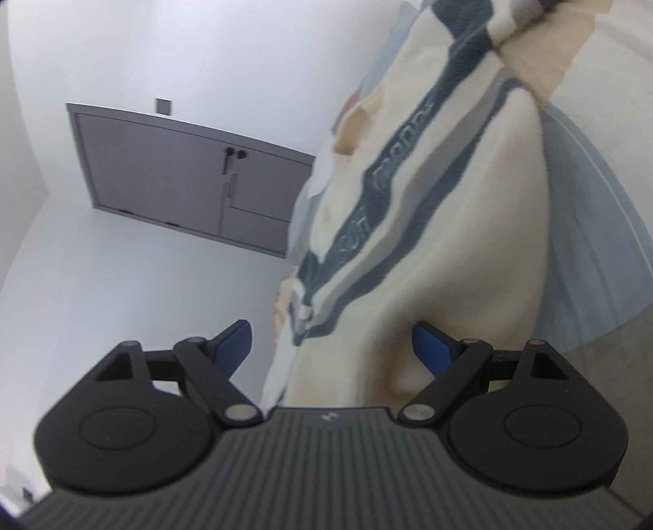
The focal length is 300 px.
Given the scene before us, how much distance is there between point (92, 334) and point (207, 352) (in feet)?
6.99

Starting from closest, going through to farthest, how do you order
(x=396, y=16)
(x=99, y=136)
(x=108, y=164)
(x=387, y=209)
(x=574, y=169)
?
1. (x=574, y=169)
2. (x=387, y=209)
3. (x=396, y=16)
4. (x=99, y=136)
5. (x=108, y=164)

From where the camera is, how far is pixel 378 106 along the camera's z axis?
0.46 metres

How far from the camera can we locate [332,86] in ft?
3.64

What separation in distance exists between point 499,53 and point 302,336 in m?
0.54

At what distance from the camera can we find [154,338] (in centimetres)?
168.8

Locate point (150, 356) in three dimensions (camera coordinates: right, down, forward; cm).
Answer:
(-5.4, 2.9, 8.1)

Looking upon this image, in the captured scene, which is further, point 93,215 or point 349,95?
point 93,215

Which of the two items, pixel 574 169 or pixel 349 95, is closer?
pixel 574 169

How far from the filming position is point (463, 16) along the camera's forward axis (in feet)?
0.78

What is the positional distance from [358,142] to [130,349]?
52.8 centimetres

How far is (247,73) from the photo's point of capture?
106.1 cm

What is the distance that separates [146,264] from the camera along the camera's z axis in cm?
187.0

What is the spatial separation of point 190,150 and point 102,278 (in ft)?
3.70

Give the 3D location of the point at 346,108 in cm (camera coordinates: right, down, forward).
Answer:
(5.3, -42.6, 75.9)

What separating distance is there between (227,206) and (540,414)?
75.41 inches

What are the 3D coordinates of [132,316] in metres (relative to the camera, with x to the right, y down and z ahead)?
(-1.266, 0.348, 1.692)

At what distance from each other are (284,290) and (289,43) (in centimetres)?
92.9

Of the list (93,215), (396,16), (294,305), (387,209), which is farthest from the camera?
(93,215)

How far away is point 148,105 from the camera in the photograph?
1170mm

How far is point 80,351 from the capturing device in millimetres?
1465

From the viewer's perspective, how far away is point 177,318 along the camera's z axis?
1.80m

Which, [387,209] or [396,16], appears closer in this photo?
[387,209]
